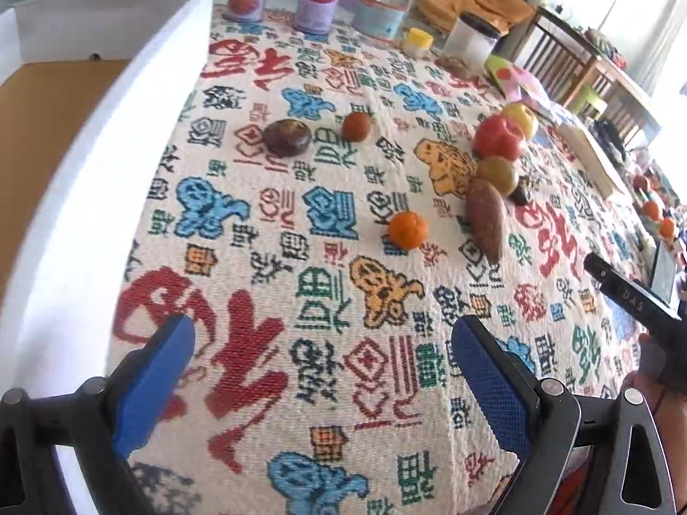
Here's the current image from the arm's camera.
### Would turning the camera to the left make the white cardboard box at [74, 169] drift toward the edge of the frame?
no

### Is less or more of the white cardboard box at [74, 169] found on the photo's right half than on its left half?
less

